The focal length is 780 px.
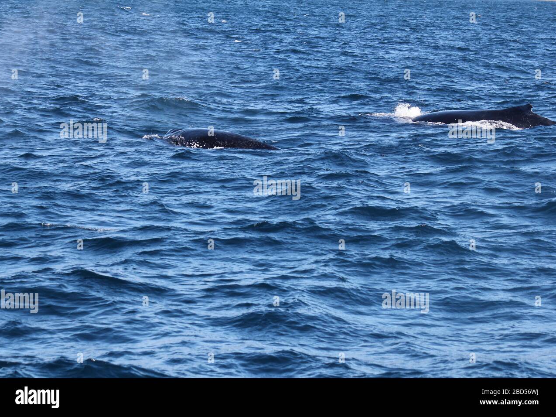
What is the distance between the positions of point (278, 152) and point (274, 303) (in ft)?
40.4

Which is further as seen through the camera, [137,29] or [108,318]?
[137,29]

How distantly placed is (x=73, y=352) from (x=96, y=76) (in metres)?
31.8

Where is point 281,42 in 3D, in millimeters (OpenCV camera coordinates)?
(236, -12891, 60719)

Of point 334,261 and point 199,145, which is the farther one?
point 199,145

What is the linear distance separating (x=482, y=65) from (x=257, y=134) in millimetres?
26203

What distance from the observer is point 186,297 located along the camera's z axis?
48.4ft

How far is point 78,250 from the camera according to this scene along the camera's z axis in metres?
17.1

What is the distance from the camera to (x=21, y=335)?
43.5ft

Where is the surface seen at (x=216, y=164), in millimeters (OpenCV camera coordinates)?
(-1921, -1383, 24482)

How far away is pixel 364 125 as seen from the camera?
31.2 meters

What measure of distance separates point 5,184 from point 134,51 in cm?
3285

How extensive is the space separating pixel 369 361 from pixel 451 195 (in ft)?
34.4

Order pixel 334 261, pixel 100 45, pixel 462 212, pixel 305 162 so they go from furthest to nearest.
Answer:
pixel 100 45 > pixel 305 162 > pixel 462 212 > pixel 334 261

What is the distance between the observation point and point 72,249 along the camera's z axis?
56.4 feet

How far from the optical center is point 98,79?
135 feet

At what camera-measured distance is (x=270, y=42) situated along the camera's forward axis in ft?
197

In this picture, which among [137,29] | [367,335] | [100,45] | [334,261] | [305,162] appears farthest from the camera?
[137,29]

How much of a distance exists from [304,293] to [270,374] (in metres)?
3.33

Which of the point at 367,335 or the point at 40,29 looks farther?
the point at 40,29

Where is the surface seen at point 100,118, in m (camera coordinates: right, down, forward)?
(-6.99, -3.52, 30.77)

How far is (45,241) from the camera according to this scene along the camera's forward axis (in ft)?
58.1

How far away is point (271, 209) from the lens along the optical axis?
20.4 metres
